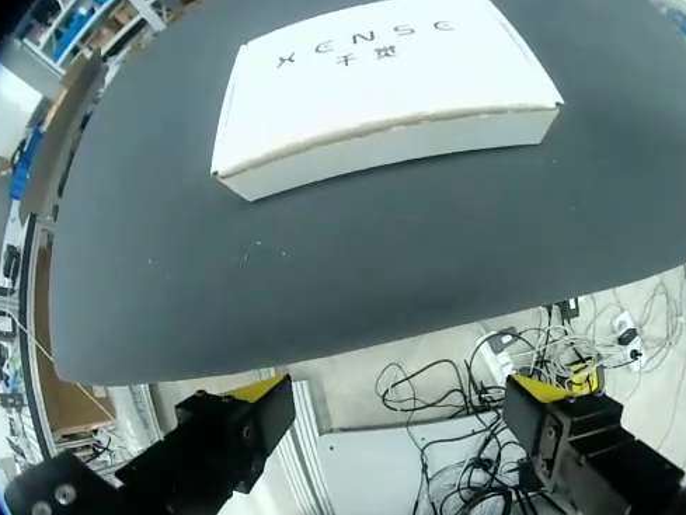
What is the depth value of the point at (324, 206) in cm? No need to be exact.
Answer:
18 cm
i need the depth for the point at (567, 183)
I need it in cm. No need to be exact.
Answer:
14 cm
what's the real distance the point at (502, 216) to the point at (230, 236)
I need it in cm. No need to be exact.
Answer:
17 cm
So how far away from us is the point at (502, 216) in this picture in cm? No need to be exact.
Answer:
15 cm
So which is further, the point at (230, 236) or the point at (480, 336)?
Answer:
The point at (480, 336)
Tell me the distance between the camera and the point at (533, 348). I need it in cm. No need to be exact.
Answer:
71 cm
